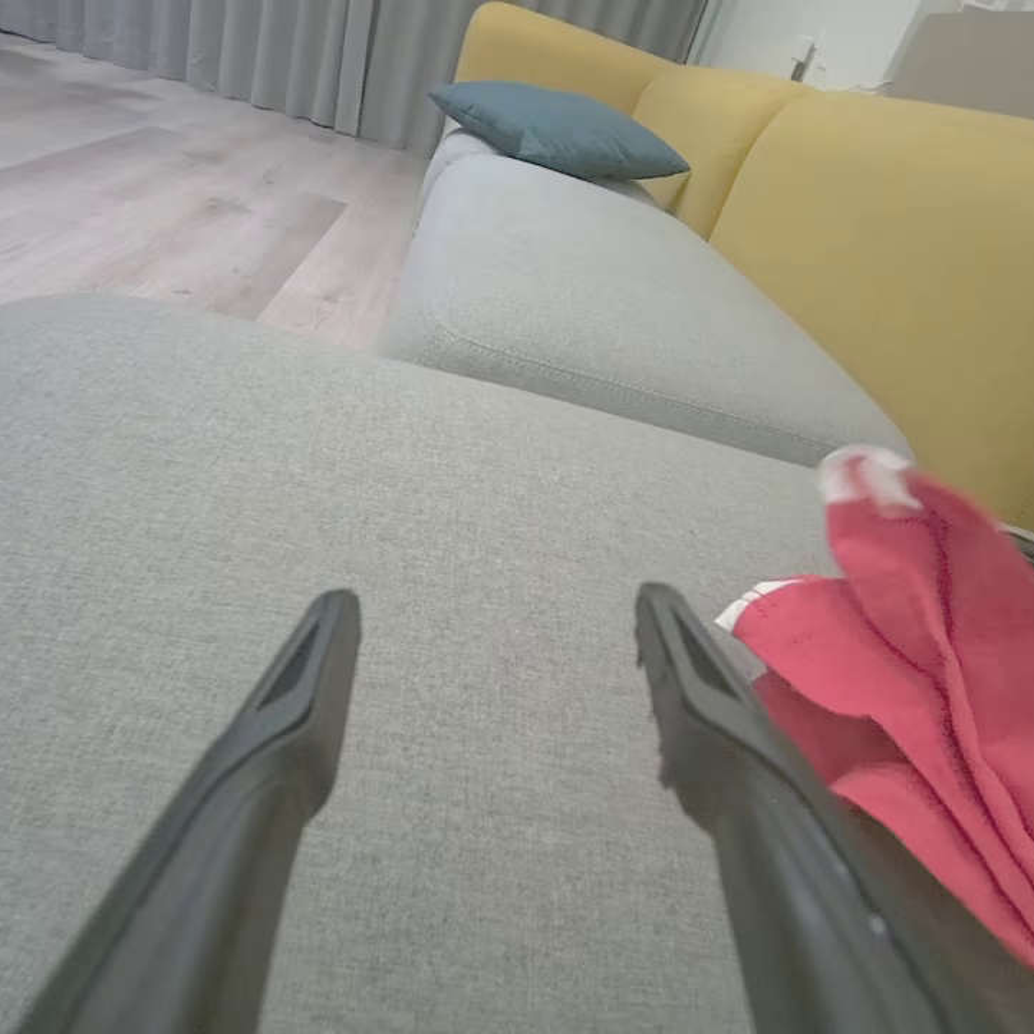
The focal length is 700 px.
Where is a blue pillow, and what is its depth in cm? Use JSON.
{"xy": [556, 128], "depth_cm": 154.7}
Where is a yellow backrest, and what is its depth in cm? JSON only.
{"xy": [1008, 287], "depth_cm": 71.7}
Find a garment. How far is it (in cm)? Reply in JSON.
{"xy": [952, 717], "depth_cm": 19.2}
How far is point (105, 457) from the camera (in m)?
0.277
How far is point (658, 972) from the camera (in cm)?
17.8
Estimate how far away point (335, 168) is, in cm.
263.1
